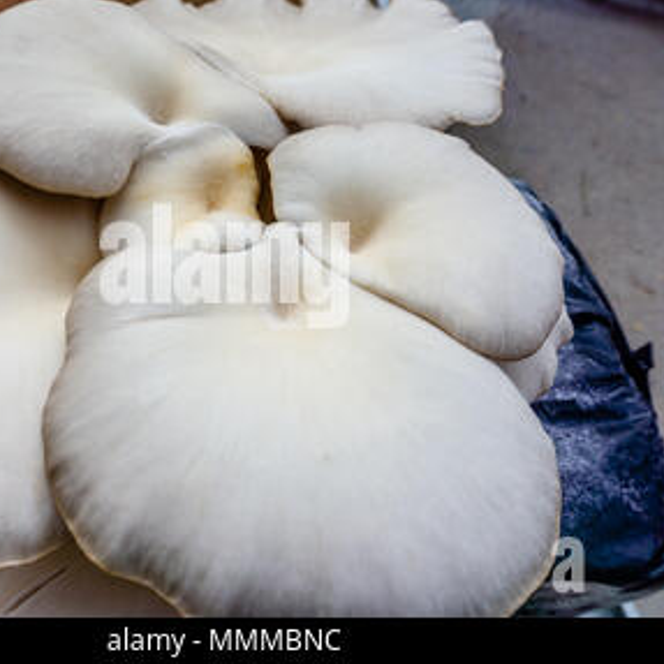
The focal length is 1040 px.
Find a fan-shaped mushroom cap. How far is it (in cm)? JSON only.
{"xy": [299, 454], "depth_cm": 22.8}
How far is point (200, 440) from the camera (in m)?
0.23
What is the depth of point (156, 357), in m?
0.24
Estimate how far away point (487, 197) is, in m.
0.28
